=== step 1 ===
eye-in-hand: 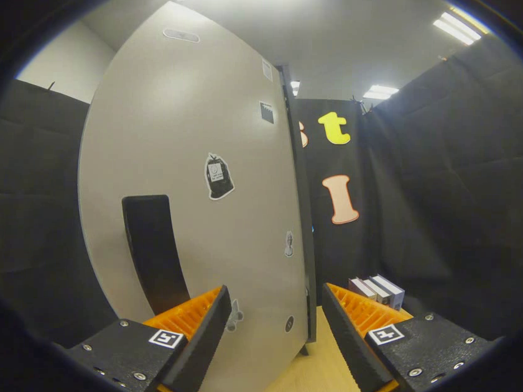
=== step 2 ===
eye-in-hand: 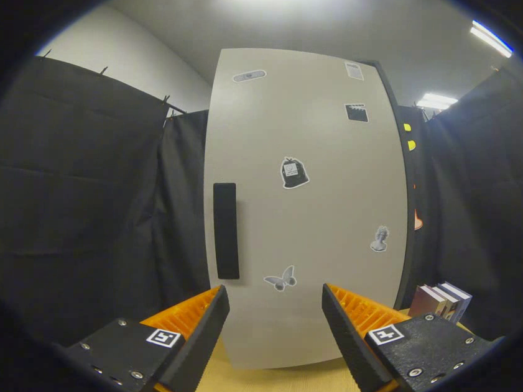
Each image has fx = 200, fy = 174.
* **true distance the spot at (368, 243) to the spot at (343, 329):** 24.0 cm.
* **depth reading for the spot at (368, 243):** 28.3 cm.
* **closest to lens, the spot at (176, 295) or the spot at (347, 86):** The spot at (347, 86).
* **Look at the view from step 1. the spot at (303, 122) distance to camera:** 115.5 cm.
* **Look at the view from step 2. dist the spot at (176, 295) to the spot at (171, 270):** 17.8 cm.
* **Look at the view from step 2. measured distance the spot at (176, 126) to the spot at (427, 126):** 155.0 cm.
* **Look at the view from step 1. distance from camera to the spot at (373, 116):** 102.0 cm.
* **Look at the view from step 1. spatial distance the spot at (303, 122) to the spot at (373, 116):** 46.1 cm.
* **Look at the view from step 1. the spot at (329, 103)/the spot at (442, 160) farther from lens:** The spot at (329, 103).
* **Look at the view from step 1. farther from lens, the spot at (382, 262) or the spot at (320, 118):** The spot at (320, 118).
